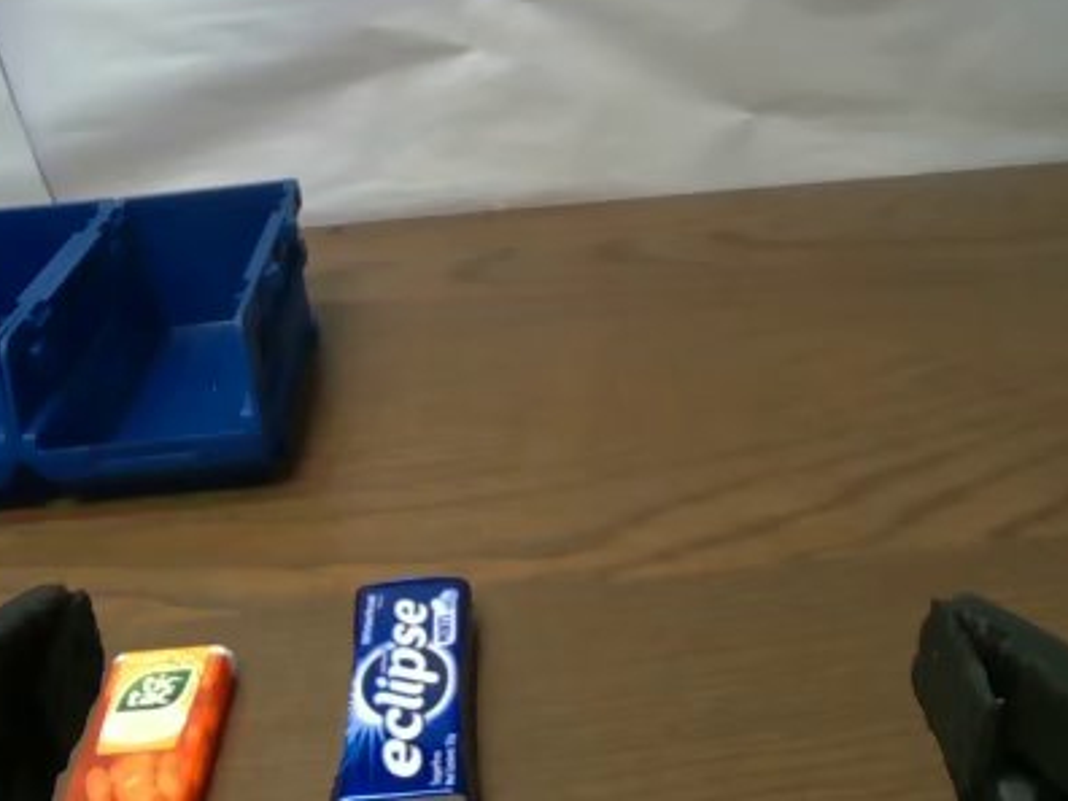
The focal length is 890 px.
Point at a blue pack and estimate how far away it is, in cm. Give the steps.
Location: (408, 697)
Edges: (351, 689), (473, 689)
Apparent span = 473 - 351 = 122 px
Actual span ≈ 3.6 cm
Depth = focal length * actual span / apparent span = 890 * 3.6 / 122 = 26.3 cm
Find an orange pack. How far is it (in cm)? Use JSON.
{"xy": [152, 734], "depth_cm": 26.0}
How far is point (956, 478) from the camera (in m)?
0.355
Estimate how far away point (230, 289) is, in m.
0.489
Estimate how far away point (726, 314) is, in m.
0.477
